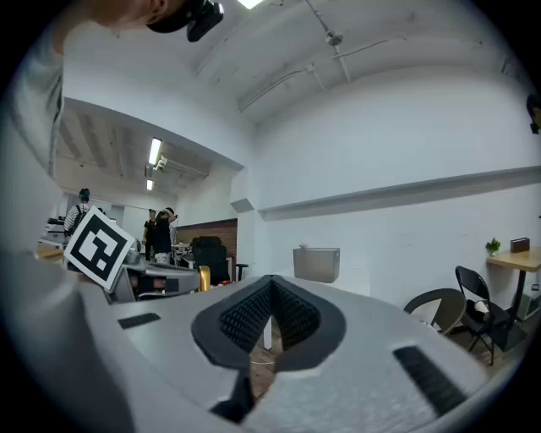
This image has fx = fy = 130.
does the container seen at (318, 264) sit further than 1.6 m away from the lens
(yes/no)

No

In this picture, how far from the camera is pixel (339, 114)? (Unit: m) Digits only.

1.18

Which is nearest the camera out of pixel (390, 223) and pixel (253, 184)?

pixel (390, 223)

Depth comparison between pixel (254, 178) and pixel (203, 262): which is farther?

pixel (254, 178)

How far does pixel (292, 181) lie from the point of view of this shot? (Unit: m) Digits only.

1.47

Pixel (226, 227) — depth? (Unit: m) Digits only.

2.51

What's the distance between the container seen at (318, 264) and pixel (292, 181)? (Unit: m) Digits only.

0.96

